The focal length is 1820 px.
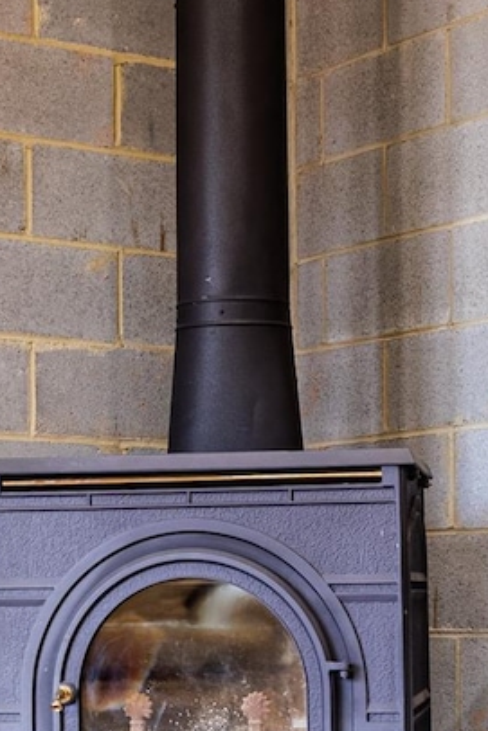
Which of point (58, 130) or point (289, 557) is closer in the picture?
point (289, 557)

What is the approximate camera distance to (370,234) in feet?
12.0

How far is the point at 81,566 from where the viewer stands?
110 inches

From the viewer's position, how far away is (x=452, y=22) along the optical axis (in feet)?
11.4

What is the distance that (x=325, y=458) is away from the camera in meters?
2.74

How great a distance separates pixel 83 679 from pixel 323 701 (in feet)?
1.23

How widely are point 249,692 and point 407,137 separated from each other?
4.13 ft

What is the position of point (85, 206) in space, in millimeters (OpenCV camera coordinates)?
(-313, -315, 3576)

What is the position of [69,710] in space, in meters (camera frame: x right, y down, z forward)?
(-0.27, 0.53, 2.80)

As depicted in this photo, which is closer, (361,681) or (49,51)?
(361,681)

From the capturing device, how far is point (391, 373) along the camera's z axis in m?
3.58

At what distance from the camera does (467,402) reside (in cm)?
340

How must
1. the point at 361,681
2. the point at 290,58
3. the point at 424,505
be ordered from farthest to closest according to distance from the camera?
the point at 290,58 → the point at 424,505 → the point at 361,681

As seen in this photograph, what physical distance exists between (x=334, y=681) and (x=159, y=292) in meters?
1.16

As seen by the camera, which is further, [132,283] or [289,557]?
[132,283]

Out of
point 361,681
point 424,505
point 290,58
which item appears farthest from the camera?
point 290,58

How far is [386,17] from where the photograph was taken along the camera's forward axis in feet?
12.0

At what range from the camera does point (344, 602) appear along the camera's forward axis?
9.02 feet

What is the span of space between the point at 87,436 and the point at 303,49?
0.97m

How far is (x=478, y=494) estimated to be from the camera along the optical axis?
3.37 metres

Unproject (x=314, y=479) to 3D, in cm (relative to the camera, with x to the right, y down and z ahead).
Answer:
(11, 17, 278)

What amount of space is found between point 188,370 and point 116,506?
1.33 feet

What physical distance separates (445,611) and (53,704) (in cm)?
92
